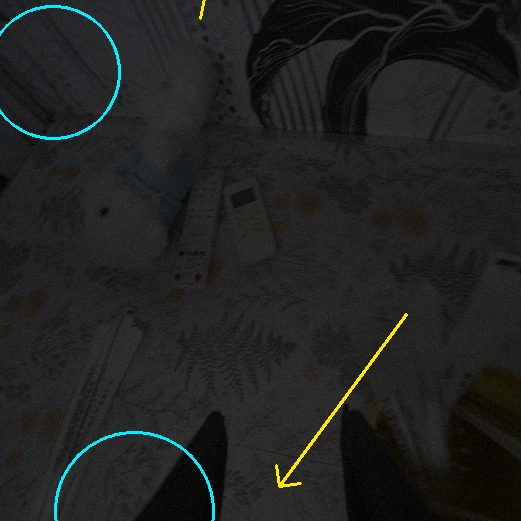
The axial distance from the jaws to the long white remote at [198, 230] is 32.9 centimetres.
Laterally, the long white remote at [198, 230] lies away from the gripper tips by 12.6 centimetres to the left.
